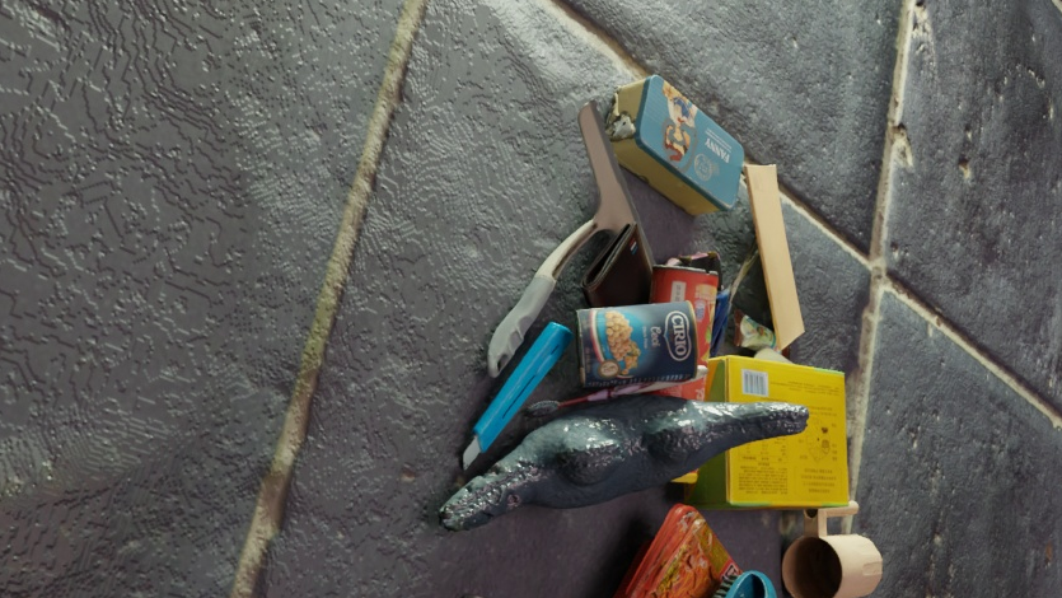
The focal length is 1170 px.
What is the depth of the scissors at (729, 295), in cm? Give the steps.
Edge pixels: (753, 250), (710, 356)
Real size across the view ≈ 12.7 cm
Size in pixels = √((753 - 710)² + (356 - 250)²) = 114 px
Depth = focal length × real size / size in pixels = 1170 × 12.7 / 114 = 130.3 cm
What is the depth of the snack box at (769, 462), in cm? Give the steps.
Edge pixels: (687, 493), (850, 493)
Real size across the view ≈ 17.7 cm
Size in pixels = 850 - 687 = 163 px
Depth = focal length × real size / size in pixels = 1170 × 17.7 / 163 = 127.0 cm
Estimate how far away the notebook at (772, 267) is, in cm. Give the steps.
Edge pixels: (759, 165), (790, 345)
Real size across the view ≈ 21.5 cm
Size in pixels = √((790 - 759)² + (345 - 165)²) = 183 px
Depth = focal length × real size / size in pixels = 1170 × 21.5 / 183 = 137.5 cm
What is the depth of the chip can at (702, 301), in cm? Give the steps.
Edge pixels: (685, 257), (685, 484)
Real size across the view ≈ 23.1 cm
Size in pixels = 484 - 257 = 227 px
Depth = focal length × real size / size in pixels = 1170 × 23.1 / 227 = 119.1 cm
